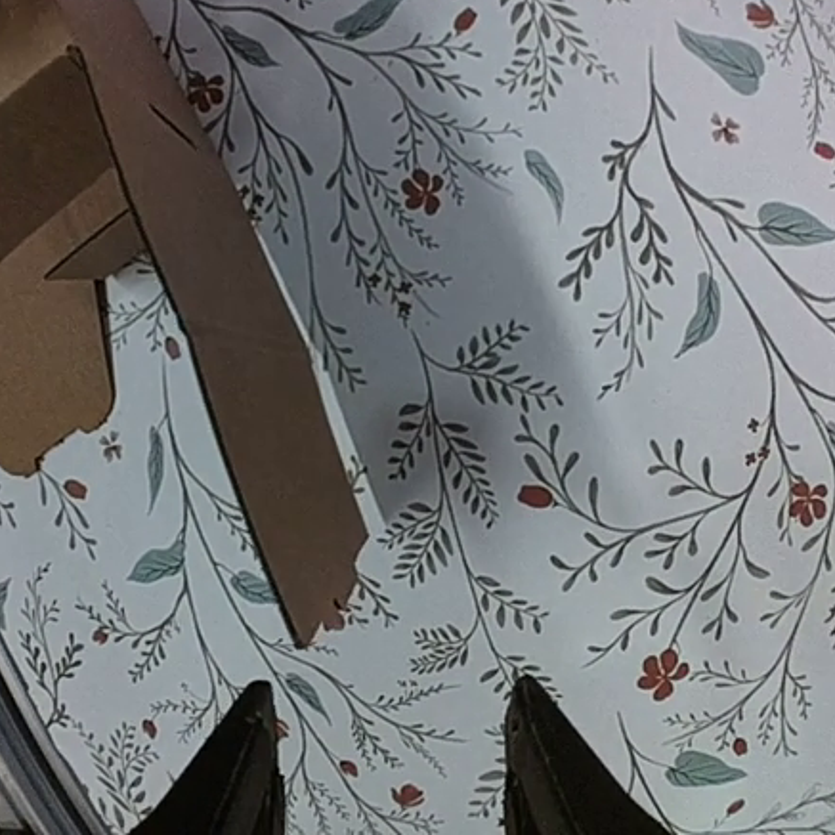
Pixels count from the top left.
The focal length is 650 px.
Left or right of the gripper: the cardboard @ (42, 142)?
left
Would moving the gripper 5cm in its pointing direction leave it still before the cardboard @ (42, 142)? Reply YES or NO.
YES
Which vertical way does the arm shift, in its camera's picture, to aim straight at the cardboard @ (42, 142)?
up
